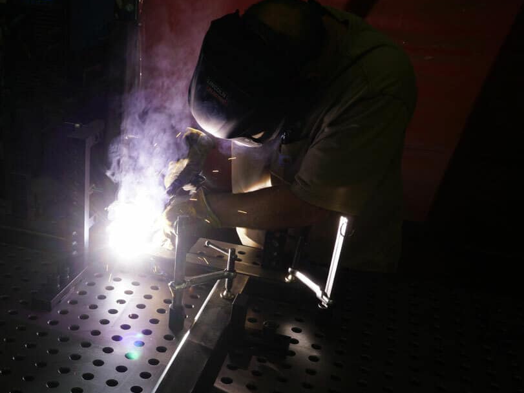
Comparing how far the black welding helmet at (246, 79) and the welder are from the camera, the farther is the welder.
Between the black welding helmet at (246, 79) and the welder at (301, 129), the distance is 0.34 m.
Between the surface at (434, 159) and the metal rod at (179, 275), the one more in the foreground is the metal rod at (179, 275).
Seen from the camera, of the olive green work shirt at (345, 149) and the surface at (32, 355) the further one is the olive green work shirt at (345, 149).
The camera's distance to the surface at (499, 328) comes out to 1.83 m.
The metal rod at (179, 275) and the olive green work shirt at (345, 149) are 0.50 m apart.
